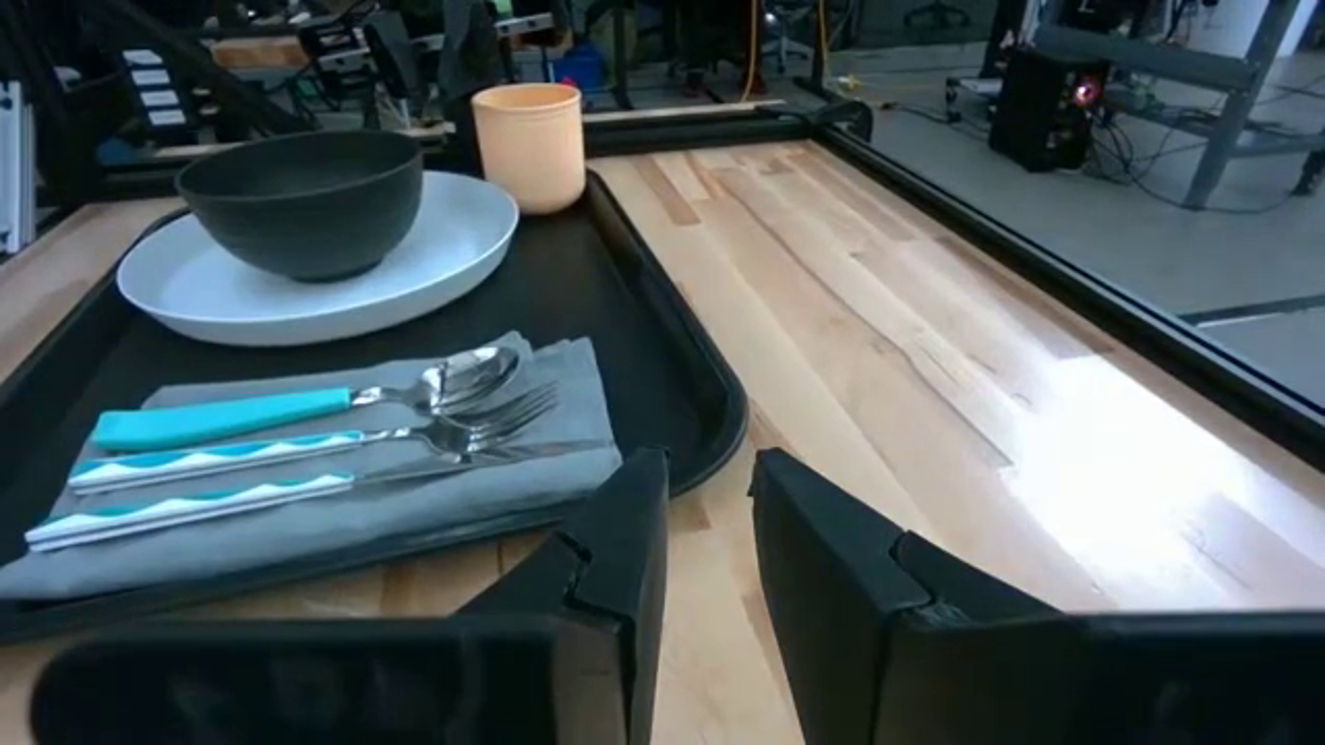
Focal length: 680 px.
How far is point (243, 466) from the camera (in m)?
0.301
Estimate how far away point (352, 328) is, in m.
0.405
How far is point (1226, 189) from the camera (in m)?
3.152
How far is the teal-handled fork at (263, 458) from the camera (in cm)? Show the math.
Real span ≈ 21.3 cm
Endpoints: (72, 490), (550, 410)
Span in the image = √((550 − 72)² + (490 − 410)²) = 485 px
Distance = focal length × real span / span in the image = 680 × 21.3 / 485 = 29.9 cm
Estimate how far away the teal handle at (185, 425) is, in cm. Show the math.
Real span ≈ 11.6 cm
Endpoints: (91, 435), (346, 408)
Span in the image = √((346 − 91)² + (435 − 408)²) = 256 px
Distance = focal length × real span / span in the image = 680 × 11.6 / 256 = 30.8 cm
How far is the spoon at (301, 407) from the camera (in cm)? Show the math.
Real span ≈ 19.7 cm
Endpoints: (96, 443), (517, 371)
Span in the image = √((517 − 96)² + (443 − 371)²) = 427 px
Distance = focal length × real span / span in the image = 680 × 19.7 / 427 = 31.4 cm
